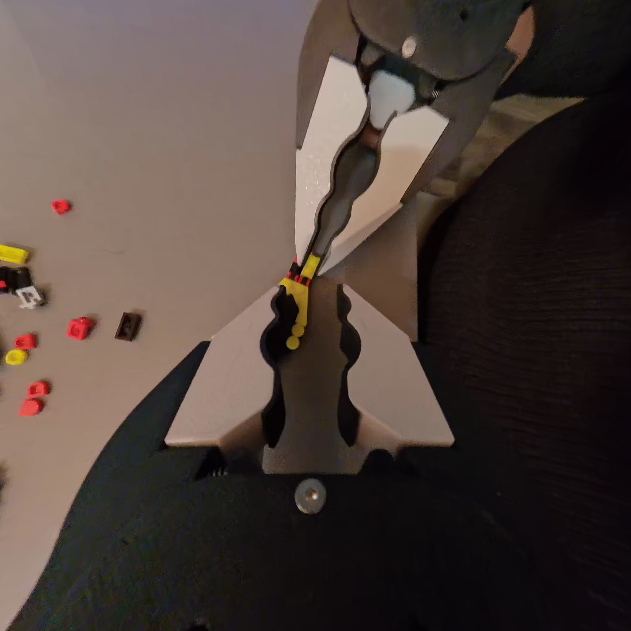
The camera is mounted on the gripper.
Question: I'd like to know which is nearer the camera: the spot at (406,283) or the spot at (455,626).
Answer: spot at (455,626)

Question: I'd like to know which is nearer the camera: the spot at (498,255) or the spot at (613,459).
Answer: spot at (613,459)

Question: Say the depth of the spot at (27,299). Report lengths in cm. Just the number.
Answer: 14.7

Question: What is the distance between the spot at (498,255) and the spot at (27,299), measured point to point, in cm? Just the number.
Answer: 28.5

Question: i need the depth for the spot at (44,177)
Report lengths in cm. Just the number.
Answer: 16.8

Question: Please report the distance between the lens and the spot at (289,365). Report lengths in cm. Just the number.
Answer: 16.7

